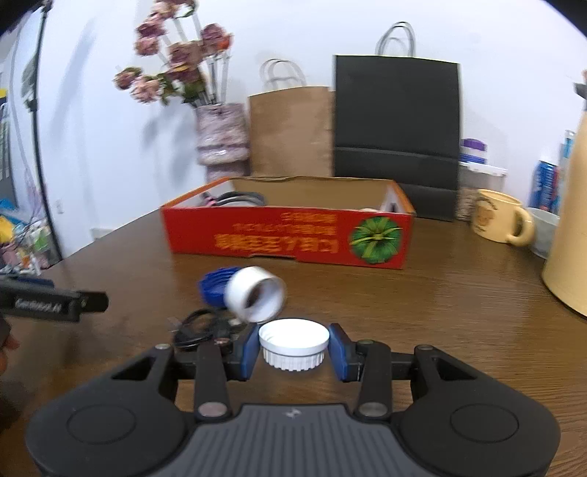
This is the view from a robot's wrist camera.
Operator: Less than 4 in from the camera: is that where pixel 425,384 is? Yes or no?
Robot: yes
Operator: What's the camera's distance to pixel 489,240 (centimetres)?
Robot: 39 cm
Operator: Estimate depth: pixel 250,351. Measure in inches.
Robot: 4 in
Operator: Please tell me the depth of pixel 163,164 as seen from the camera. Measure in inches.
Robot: 30 in
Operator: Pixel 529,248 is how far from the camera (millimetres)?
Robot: 354 mm
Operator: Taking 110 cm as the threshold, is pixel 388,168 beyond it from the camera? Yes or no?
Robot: no
